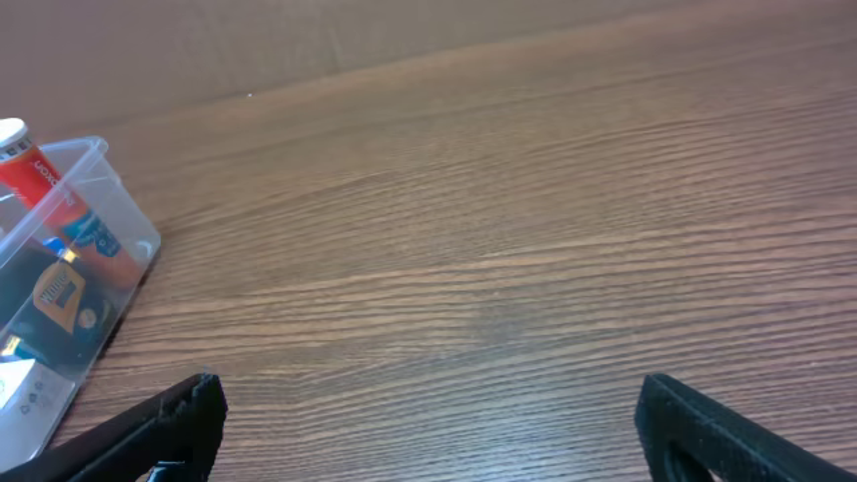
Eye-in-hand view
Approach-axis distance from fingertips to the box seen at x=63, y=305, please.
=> Measured along the approach axis, the fingertips are short of the box seen at x=63, y=305 by 0.167m.
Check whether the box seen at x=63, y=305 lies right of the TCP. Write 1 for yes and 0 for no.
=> 0
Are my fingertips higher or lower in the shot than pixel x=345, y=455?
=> In the shot, the fingertips appear higher than pixel x=345, y=455.
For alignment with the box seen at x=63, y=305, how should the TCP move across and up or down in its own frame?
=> To line the gripper up with the box seen at x=63, y=305 in its own frame, it should move 0.240m to the left and 0.087m down.
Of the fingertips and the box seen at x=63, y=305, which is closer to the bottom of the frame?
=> The fingertips are nearer the bottom of the frame than the box seen at x=63, y=305.
